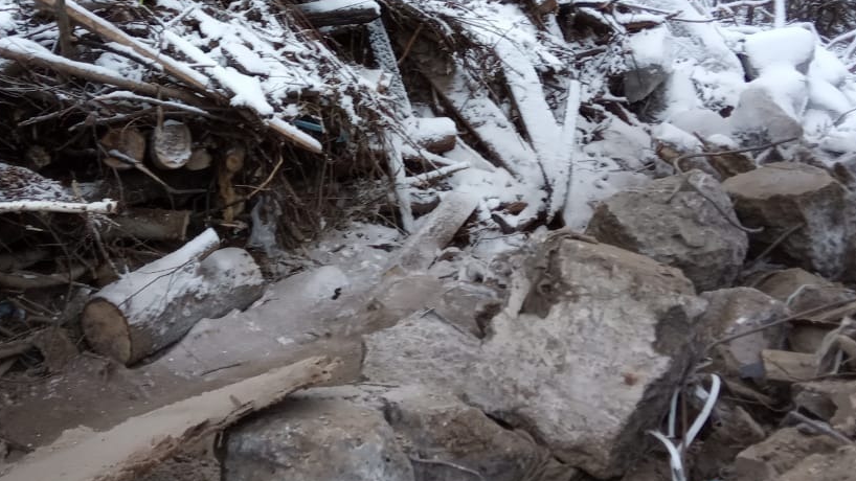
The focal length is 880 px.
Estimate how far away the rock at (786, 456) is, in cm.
262.1
